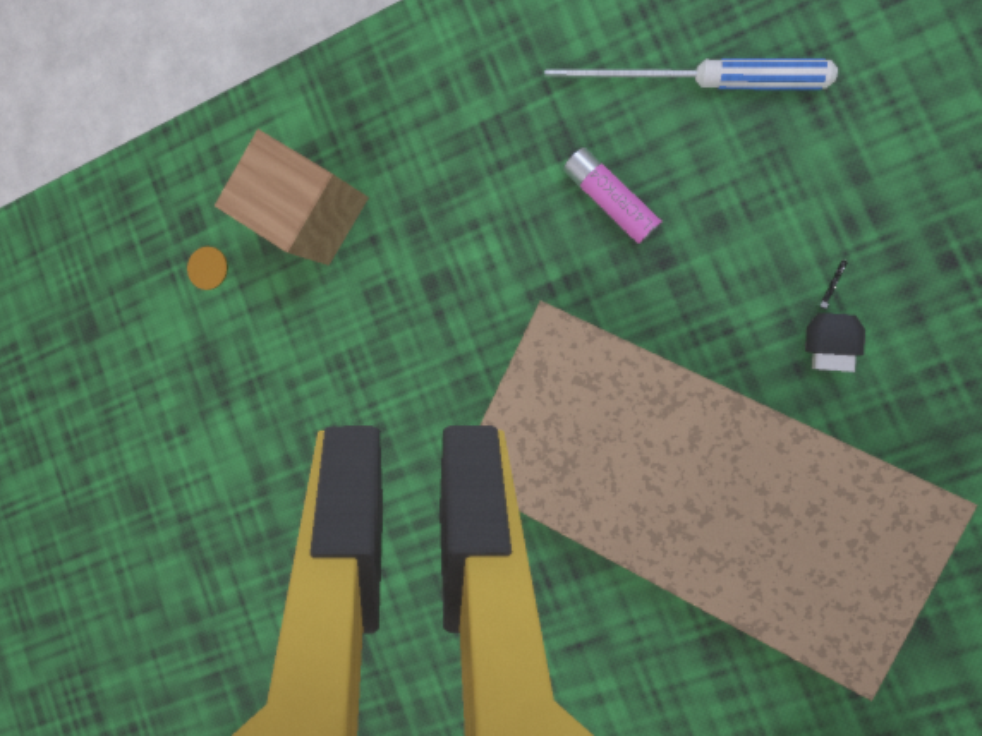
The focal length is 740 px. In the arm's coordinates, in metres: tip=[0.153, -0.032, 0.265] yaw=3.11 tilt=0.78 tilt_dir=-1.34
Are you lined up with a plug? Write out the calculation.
Plug: at (835, 342)
Going straight down, the gripper lands at: (530, 394)
Offset right in the picture: about 0.127 m
Offset up in the picture: about 0.022 m
Picture right, in the arm's axes = (cos(yaw), sin(yaw)) = (cos(3.11), sin(3.11)) = (-1.000, 0.032)
Picture up, in the arm's axes = (-sin(yaw), cos(yaw)) = (-0.032, -1.000)
Move = offset right * picture right + offset up * picture up = 0.127 * (-1.000, 0.032) + 0.022 * (-0.032, -1.000) = (-0.128, -0.018) m
New position = tip + move = (0.153, -0.032) + (-0.128, -0.018) = (0.025, -0.050) m
Distance to move = sqrt((-0.128)^2 + (-0.018)^2) = 0.129 m
Lined up (within 0.02 m)? 0.129 >= 0.02, so no
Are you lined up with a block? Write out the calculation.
Block: at (290, 199)
Going straight down, the gripper lands at: (530, 394)
Offset right in the picture: about -0.103 m
Offset up in the picture: about 0.086 m
Picture right, in the arm's axes = (cos(yaw), sin(yaw)) = (cos(3.11), sin(3.11)) = (-1.000, 0.032)
Picture up, in the arm's axes = (-sin(yaw), cos(yaw)) = (-0.032, -1.000)
Move = offset right * picture right + offset up * picture up = -0.103 * (-1.000, 0.032) + 0.086 * (-0.032, -1.000) = (0.100, -0.089) m
New position = tip + move = (0.153, -0.032) + (0.100, -0.089) = (0.253, -0.121) m
Distance to move = sqrt(0.100^2 + (-0.089)^2) = 0.134 m
Lined up (within 0.02 m)? 0.134 >= 0.02, so no
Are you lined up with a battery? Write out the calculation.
Battery: at (612, 194)
Going straight down, the gripper lands at: (530, 394)
Offset right in the picture: about 0.035 m
Offset up in the picture: about 0.089 m
Picture right, in the arm's axes = (cos(yaw), sin(yaw)) = (cos(3.11), sin(3.11)) = (-1.000, 0.032)
Picture up, in the arm's axes = (-sin(yaw), cos(yaw)) = (-0.032, -1.000)
Move = offset right * picture right + offset up * picture up = 0.035 * (-1.000, 0.032) + 0.089 * (-0.032, -1.000) = (-0.038, -0.088) m
New position = tip + move = (0.153, -0.032) + (-0.038, -0.088) = (0.115, -0.120) m
Distance to move = sqrt((-0.038)^2 + (-0.088)^2) = 0.096 m
Lined up (within 0.02 m)? 0.096 >= 0.02, so no
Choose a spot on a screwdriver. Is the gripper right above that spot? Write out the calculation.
Screwdriver: at (739, 74)
Going straight down, the gripper lands at: (530, 394)
Offset right in the picture: about 0.091 m
Offset up in the picture: about 0.140 m
Picture right, in the arm's axes = (cos(yaw), sin(yaw)) = (cos(3.11), sin(3.11)) = (-1.000, 0.032)
Picture up, in the arm's axes = (-sin(yaw), cos(yaw)) = (-0.032, -1.000)
Move = offset right * picture right + offset up * picture up = 0.091 * (-1.000, 0.032) + 0.140 * (-0.032, -1.000) = (-0.095, -0.137) m
New position = tip + move = (0.153, -0.032) + (-0.095, -0.137) = (0.058, -0.169) m
Distance to move = sqrt((-0.095)^2 + (-0.137)^2) = 0.167 m
Lined up (within 0.02 m)? 0.167 >= 0.02, so no
